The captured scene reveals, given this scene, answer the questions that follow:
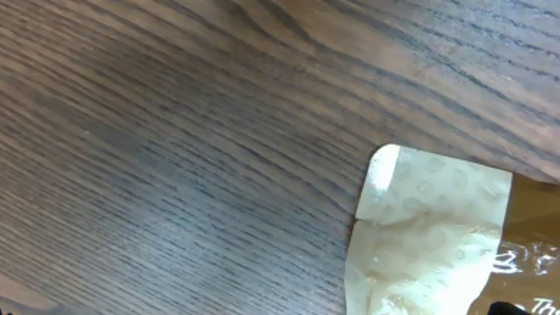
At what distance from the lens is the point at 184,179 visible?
0.574 feet

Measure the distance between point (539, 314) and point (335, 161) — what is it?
0.274 ft

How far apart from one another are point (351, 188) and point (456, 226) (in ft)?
0.122

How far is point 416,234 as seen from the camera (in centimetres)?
16.9

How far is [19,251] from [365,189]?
151mm

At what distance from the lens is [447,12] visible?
5.83 inches

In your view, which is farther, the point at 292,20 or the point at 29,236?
the point at 29,236

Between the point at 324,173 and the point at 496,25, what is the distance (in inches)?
2.78

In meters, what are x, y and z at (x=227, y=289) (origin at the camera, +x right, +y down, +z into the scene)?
(-0.022, 0.054, 0.189)

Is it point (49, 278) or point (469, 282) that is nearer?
point (469, 282)

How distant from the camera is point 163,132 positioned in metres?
0.169

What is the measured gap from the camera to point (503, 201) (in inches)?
6.41

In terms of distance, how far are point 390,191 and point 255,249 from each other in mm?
56

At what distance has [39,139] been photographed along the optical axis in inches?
6.90

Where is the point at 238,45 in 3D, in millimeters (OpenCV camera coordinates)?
(-14, -38, 157)

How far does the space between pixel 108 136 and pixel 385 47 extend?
104 millimetres

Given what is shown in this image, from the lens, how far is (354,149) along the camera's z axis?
165 millimetres

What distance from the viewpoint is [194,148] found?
0.170m

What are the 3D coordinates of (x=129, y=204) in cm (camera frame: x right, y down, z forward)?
(-6.0, 1.9, 18.1)

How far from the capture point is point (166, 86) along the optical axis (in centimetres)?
16.4

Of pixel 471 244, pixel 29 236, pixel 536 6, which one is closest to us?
pixel 536 6

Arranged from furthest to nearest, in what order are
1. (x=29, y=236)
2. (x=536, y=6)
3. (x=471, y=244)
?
(x=29, y=236), (x=471, y=244), (x=536, y=6)
